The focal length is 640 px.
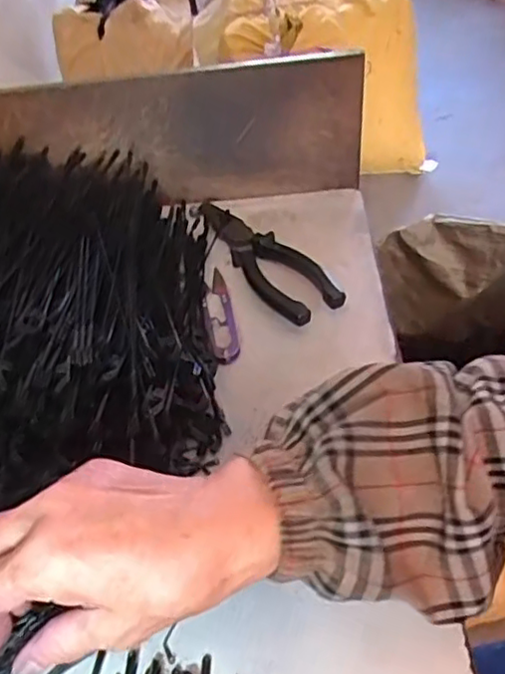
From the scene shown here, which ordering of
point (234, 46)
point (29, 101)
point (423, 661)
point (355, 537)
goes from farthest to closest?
1. point (234, 46)
2. point (29, 101)
3. point (423, 661)
4. point (355, 537)

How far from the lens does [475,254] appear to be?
31.01 inches

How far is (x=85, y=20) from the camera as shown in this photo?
137.1 cm

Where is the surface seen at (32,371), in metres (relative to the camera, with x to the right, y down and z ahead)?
(-0.127, 0.020, 0.367)

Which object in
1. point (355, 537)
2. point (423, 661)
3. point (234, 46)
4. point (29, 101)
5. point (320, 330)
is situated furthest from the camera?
point (234, 46)

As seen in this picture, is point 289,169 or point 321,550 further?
point 289,169

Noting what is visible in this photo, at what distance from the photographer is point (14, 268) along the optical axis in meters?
0.44

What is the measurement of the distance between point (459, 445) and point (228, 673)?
156 millimetres

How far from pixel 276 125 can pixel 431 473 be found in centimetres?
36.4

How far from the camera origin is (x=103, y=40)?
4.315ft

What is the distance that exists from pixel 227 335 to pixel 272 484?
0.20 meters

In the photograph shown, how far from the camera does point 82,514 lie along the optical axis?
0.26 metres

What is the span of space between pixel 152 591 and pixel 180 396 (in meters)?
0.16

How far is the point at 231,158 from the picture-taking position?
1.874 feet

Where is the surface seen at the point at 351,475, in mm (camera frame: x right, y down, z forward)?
(42, 60, 274)

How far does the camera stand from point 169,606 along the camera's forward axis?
9.91 inches

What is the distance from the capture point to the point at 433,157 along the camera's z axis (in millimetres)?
2058

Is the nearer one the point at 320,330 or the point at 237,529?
the point at 237,529

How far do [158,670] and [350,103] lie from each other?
44.2 cm

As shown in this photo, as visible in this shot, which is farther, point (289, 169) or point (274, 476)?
point (289, 169)

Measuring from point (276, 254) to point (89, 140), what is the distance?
0.19m

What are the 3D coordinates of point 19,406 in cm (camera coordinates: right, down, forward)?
(-13.7, 4.1, 37.2)

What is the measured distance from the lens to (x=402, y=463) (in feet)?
0.93
